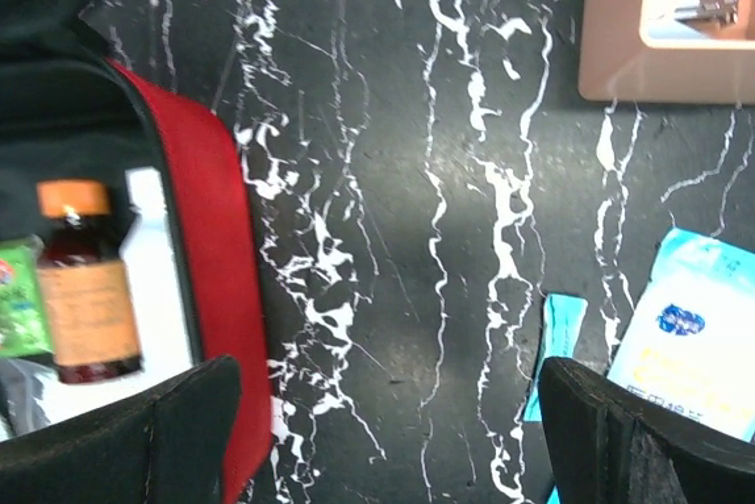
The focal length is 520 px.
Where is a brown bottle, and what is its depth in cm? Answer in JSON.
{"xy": [83, 282], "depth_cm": 25.8}
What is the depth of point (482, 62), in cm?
26.9
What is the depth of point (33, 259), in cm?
26.9
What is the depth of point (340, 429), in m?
0.31
